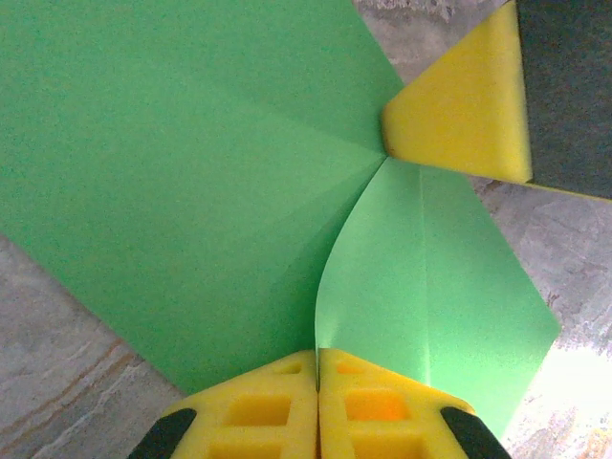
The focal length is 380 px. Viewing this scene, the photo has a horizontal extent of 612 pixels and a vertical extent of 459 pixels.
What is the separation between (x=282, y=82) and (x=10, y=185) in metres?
0.06

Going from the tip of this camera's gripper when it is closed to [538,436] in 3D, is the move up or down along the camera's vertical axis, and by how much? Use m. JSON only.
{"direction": "down", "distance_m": 0.040}

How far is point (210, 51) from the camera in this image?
0.282 feet

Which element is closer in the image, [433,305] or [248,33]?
[248,33]

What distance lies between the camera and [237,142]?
88 mm

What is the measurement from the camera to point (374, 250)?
103 mm

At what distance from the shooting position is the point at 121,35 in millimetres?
78

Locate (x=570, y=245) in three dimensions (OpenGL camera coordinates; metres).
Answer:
(0.102, -0.006, -0.146)

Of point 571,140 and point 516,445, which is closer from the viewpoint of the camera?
point 571,140

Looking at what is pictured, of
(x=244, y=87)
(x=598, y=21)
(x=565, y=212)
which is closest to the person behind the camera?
(x=598, y=21)

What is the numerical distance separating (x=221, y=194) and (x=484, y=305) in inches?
3.63

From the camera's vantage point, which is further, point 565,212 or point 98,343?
point 565,212

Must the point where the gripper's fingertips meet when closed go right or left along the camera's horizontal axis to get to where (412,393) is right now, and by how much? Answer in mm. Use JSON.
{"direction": "right", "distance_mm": 17}

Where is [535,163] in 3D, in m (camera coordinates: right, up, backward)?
(0.044, 0.013, -0.073)

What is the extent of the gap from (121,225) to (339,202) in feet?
0.17

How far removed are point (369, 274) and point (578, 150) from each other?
0.05 metres

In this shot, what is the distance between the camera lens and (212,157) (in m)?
0.09

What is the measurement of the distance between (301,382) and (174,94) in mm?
67

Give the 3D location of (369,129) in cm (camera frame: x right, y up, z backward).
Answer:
(1.6, 2.8, -10.5)

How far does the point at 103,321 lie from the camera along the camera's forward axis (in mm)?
75

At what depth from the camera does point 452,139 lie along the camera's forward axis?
0.278 ft

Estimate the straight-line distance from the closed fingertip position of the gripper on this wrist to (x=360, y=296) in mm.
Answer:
22

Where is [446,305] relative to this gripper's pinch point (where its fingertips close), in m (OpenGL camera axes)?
(0.040, 0.012, -0.022)

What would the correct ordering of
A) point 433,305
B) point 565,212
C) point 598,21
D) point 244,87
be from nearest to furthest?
point 598,21 < point 244,87 < point 433,305 < point 565,212

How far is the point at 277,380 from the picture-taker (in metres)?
0.07

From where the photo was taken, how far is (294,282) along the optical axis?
0.09 metres
